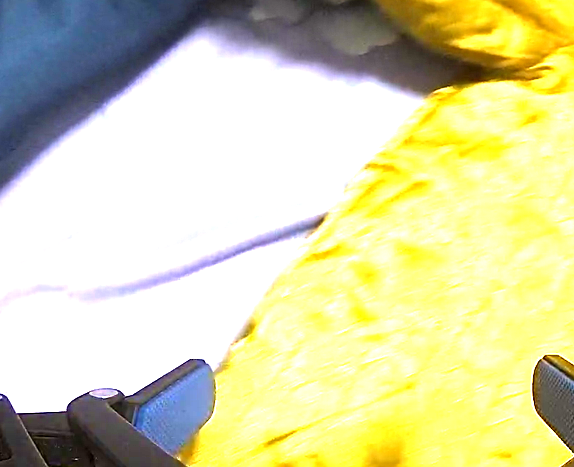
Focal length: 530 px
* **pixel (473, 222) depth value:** 0.231 m.
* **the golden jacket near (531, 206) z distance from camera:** 0.238 m.
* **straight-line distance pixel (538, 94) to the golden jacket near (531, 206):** 0.063 m.
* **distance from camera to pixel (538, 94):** 0.249 m.
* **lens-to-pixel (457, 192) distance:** 0.232 m.
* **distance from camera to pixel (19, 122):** 0.233 m.
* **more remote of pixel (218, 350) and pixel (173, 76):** Pixel (173, 76).
